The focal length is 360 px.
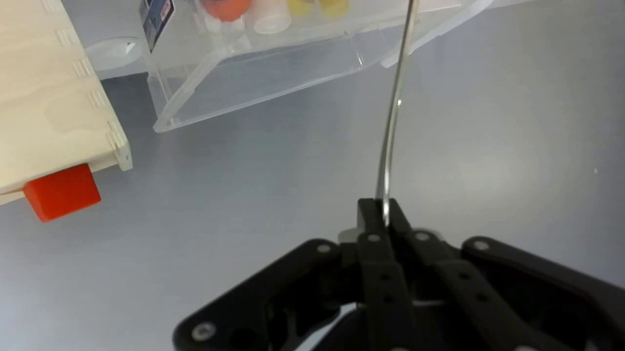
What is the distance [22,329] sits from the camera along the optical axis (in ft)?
1.32

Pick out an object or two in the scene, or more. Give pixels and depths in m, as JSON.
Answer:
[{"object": "shape sorter", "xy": [48, 107], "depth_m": 0.200}]

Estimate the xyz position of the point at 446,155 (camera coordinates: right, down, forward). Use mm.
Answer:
(321, -55, 879)

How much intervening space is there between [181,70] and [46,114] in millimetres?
99

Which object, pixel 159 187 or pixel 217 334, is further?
pixel 159 187

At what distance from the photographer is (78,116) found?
205 millimetres

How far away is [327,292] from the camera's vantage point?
0.399 ft

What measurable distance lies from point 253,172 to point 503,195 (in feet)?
2.47

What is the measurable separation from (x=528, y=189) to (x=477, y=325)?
1171 mm

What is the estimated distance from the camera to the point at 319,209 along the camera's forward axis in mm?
630

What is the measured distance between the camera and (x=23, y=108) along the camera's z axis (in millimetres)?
195

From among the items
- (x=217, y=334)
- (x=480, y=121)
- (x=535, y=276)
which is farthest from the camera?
(x=480, y=121)

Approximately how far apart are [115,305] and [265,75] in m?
0.35

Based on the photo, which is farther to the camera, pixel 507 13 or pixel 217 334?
pixel 507 13

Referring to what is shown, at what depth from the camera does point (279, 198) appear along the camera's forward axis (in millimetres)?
591

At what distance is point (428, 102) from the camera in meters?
0.87

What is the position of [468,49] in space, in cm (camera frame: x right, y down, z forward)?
(43.1, -36.3, 100.9)

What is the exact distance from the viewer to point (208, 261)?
518 mm
